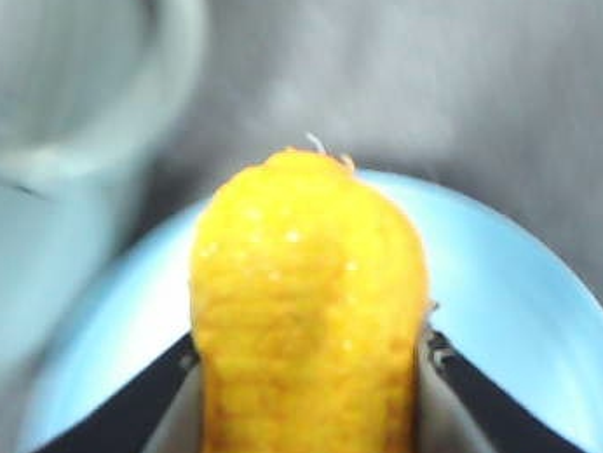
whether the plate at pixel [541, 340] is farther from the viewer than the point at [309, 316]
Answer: yes
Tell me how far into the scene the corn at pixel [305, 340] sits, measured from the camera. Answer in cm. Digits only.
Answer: 11.0
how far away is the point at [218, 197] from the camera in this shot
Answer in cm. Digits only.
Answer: 12.0
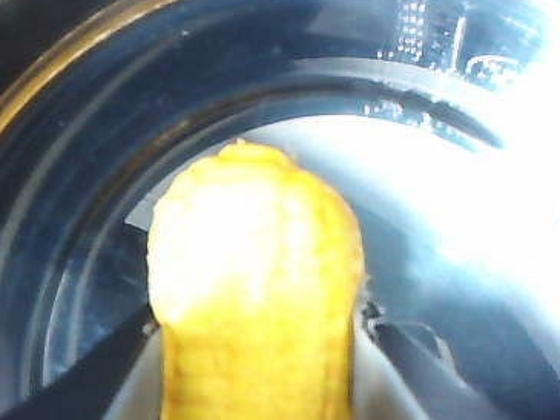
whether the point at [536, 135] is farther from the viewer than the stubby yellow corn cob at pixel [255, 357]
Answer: yes
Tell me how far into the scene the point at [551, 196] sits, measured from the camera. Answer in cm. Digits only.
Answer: 16.4
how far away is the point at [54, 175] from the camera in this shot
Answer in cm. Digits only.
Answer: 15.3
